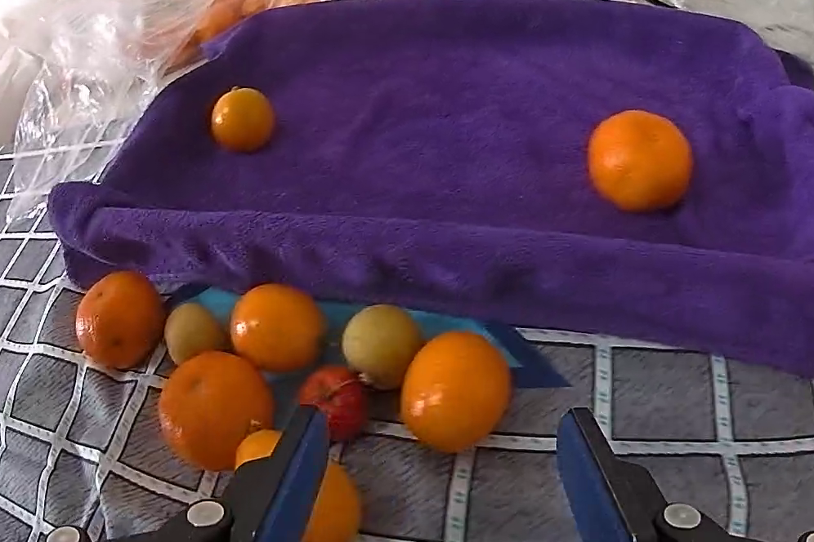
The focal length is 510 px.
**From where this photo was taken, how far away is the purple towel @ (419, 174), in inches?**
Around 8.7 in.

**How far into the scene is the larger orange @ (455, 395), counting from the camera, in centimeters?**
Around 13.9 cm.

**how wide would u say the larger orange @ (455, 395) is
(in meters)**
Around 0.031 m.

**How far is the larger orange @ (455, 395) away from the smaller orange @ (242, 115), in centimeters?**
Around 18.1 cm.

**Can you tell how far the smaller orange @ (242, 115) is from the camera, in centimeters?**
Around 23.0 cm.

